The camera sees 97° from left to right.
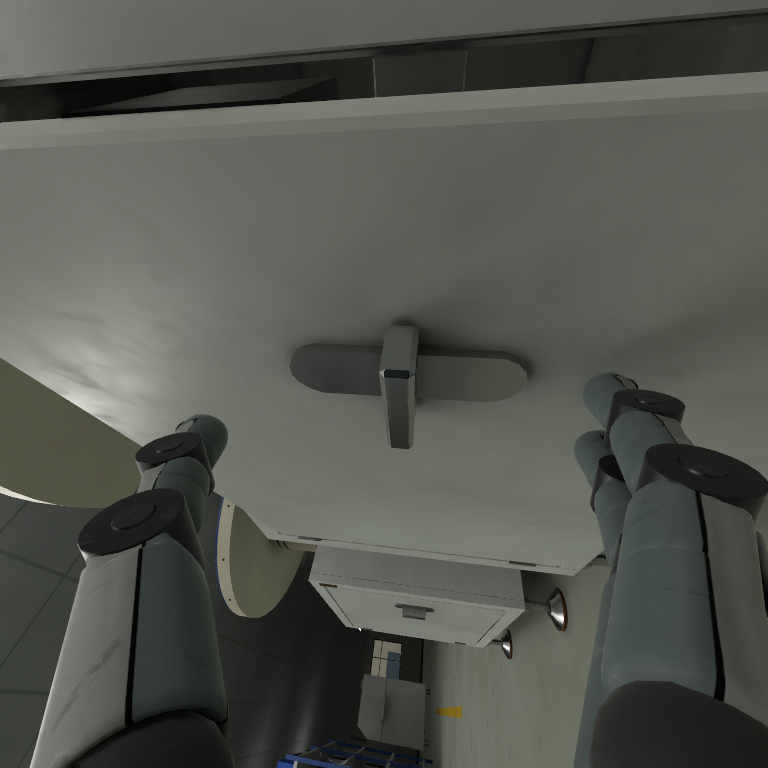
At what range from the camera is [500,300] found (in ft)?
0.361

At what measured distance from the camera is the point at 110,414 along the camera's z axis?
0.228 meters

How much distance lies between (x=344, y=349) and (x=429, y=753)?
8.862 meters

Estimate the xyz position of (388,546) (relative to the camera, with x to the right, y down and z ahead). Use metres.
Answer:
(0.007, 0.257, 0.531)

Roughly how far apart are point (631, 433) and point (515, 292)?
5.1 cm

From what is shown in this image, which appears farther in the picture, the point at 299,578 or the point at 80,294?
the point at 299,578

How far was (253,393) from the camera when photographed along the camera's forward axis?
0.180m

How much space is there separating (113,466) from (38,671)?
9.923 feet

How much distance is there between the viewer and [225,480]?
0.329 meters

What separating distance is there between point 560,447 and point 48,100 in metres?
0.385

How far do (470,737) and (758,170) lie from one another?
270.8cm

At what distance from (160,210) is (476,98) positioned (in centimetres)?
9.0

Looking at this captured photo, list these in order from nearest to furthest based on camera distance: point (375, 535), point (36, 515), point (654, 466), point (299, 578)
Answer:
point (654, 466)
point (375, 535)
point (36, 515)
point (299, 578)

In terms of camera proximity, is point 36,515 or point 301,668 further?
point 301,668

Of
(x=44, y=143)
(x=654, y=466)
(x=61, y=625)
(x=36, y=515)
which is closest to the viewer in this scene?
(x=654, y=466)

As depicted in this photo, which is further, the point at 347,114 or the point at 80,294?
the point at 80,294

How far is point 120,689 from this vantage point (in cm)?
4.3

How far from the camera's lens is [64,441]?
1.669 feet

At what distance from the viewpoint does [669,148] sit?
72 mm

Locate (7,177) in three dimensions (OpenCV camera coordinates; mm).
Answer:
(-107, -59, 95)

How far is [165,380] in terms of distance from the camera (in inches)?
7.10

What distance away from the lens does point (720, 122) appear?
0.067 m

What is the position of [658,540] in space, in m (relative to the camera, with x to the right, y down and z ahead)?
(0.041, 0.023, 0.050)
